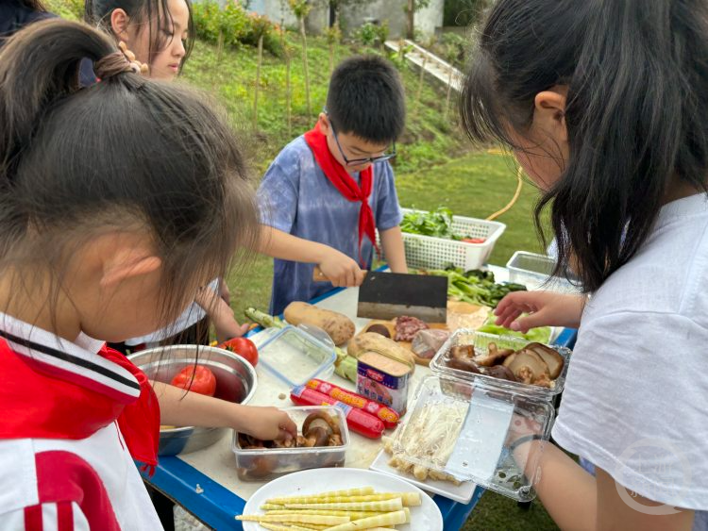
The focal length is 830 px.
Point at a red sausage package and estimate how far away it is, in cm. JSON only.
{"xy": [350, 412], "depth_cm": 132.8}
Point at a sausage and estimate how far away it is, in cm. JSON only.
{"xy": [357, 402], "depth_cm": 135.3}
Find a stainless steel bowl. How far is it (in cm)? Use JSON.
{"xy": [226, 388], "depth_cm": 138.4}
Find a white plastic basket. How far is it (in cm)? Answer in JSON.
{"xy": [451, 247], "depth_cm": 219.2}
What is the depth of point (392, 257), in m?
2.146
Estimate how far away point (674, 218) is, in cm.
100.6
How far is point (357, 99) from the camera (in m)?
1.820
